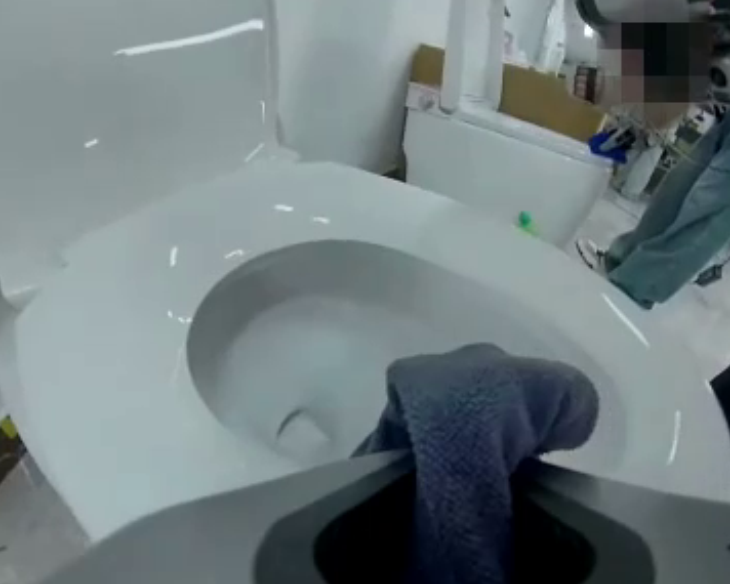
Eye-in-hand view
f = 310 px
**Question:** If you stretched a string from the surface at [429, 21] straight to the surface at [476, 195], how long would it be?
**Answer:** 87.3 centimetres

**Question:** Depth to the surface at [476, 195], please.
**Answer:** 90.3 centimetres

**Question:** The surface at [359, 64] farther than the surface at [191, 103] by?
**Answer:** 62.9 centimetres

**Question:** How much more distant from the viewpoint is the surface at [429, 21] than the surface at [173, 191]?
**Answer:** 77.9 centimetres

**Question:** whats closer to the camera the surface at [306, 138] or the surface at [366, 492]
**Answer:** The surface at [366, 492]

